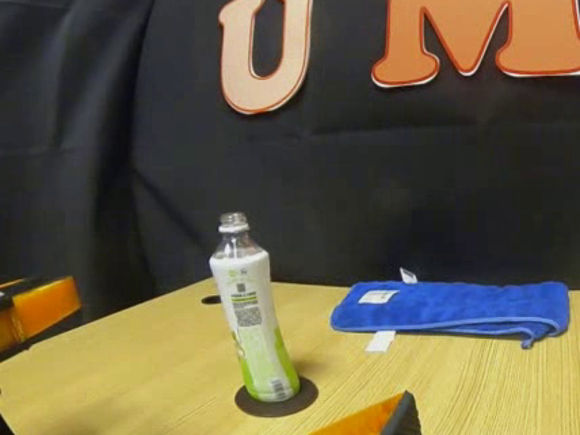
Say the depth of pixel 359,50.
1: 129.1 cm
2: 72.9 cm
Answer: 2
Between pixel 534,197 and pixel 285,309, which is at greater depth?
1: pixel 534,197
2: pixel 285,309
Answer: 2
Please compute the straight-line distance between pixel 451,99 and pixel 296,22.
1: 64.0 cm
2: 38.1 cm
Answer: 2
Need depth of pixel 451,99 from the camera.
1: 114.7 cm
2: 64.6 cm
3: 36.4 cm
4: 203.6 cm
Answer: 2
Checking: how far is pixel 296,22 from my camera right now?
1: 143.0 cm
2: 80.1 cm
3: 44.9 cm
Answer: 2
distance from camera to pixel 404,243?
1: 75.8 cm
2: 347.7 cm
3: 162.3 cm
Answer: 1
